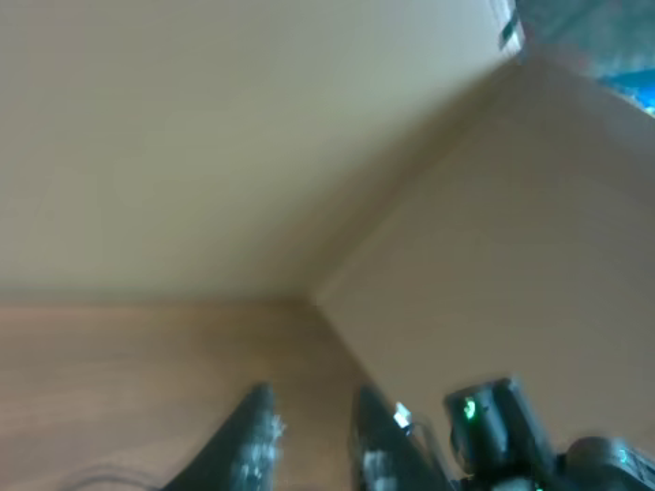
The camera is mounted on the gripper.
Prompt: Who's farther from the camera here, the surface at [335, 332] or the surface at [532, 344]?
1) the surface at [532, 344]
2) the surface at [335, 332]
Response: 2

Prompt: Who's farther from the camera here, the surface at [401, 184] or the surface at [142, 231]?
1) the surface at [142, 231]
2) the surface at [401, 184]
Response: 2

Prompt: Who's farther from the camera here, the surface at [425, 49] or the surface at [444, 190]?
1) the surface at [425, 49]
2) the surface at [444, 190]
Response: 2

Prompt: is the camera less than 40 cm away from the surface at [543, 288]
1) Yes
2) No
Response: 2

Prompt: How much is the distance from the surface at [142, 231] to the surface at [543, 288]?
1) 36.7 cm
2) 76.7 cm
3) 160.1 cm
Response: 2

